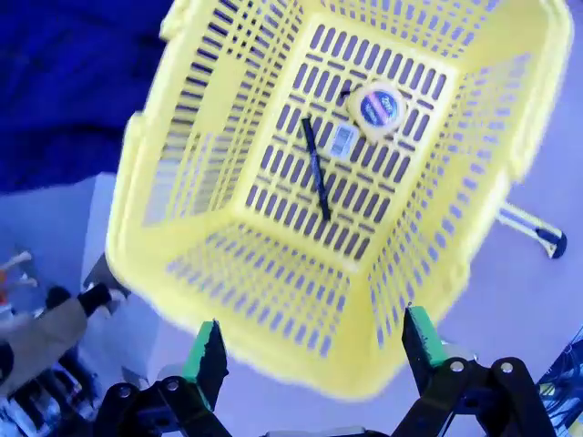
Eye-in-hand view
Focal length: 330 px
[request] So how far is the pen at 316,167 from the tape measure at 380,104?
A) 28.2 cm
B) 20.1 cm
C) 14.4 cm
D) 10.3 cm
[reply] D) 10.3 cm
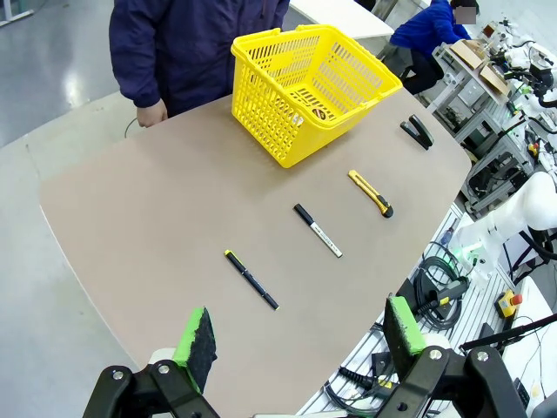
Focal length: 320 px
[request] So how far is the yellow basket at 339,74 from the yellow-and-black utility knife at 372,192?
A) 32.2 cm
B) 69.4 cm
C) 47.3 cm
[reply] A) 32.2 cm
